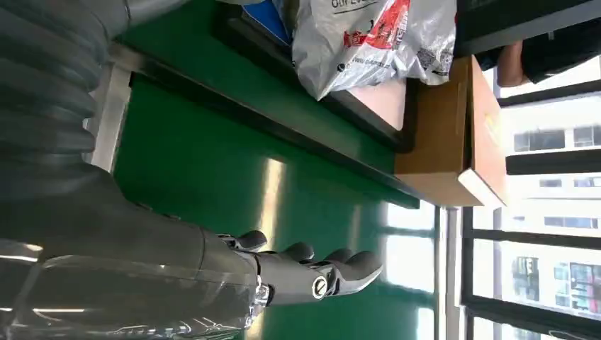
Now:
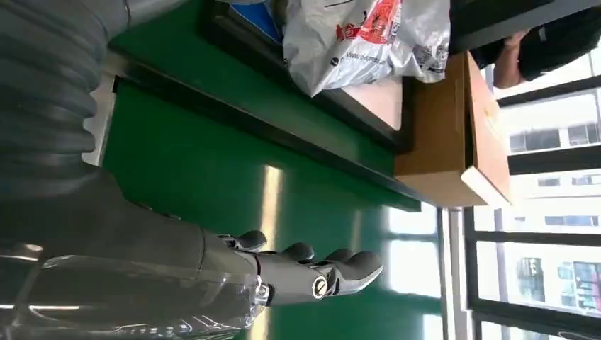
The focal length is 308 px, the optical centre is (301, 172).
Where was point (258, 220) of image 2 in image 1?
[258, 216]
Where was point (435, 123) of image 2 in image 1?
[436, 125]
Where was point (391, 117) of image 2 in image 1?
[394, 117]
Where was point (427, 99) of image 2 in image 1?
[429, 101]
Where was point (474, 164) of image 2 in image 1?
[471, 166]
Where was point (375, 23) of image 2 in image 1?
[381, 30]
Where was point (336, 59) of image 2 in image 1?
[343, 65]
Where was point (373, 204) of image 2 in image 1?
[372, 201]
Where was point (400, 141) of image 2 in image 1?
[401, 141]
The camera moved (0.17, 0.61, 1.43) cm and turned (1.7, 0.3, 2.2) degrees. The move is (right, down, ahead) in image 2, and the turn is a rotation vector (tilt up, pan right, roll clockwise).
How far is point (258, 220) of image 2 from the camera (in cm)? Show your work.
Match in image 1: (258, 216)
Lens distortion: small
Without the rotation = (258, 216) rotated by (-1.7, -0.3, -2.2) degrees = (258, 227)
Disparity in y = 227 − 220 = 7 px, too small to triangulate
Depth ≈ 33.4 cm
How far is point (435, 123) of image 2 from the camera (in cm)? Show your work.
Match in image 1: (436, 125)
Lens distortion: small
Without the rotation = (436, 125) rotated by (-1.7, -0.3, -2.2) degrees = (432, 129)
Disparity in y = 129 − 123 = 6 px, too small to triangulate
Depth ≈ 43.6 cm
